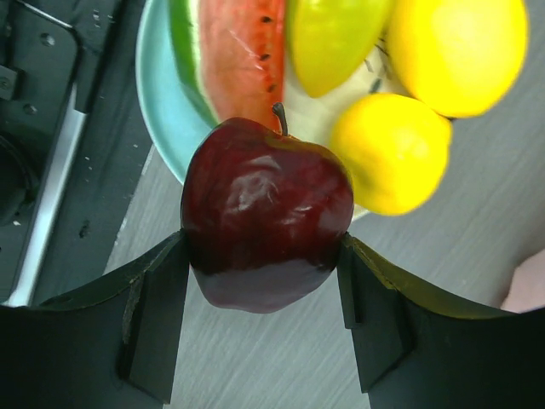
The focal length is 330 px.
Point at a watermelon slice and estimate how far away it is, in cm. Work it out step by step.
Pixel: (234, 51)
Endpoints: (176, 64), (283, 64)
Apparent span = 283 − 176 = 107 px
True span ≈ 5.8 cm
Distance = focal length × true span / apparent span = 330 × 5.8 / 107 = 17.9 cm
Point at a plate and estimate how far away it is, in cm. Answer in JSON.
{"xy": [159, 111], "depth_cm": 19.9}
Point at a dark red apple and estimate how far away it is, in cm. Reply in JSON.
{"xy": [266, 213], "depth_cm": 12.0}
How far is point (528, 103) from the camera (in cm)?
26.4
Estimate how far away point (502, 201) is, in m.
0.306
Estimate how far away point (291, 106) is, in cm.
21.7
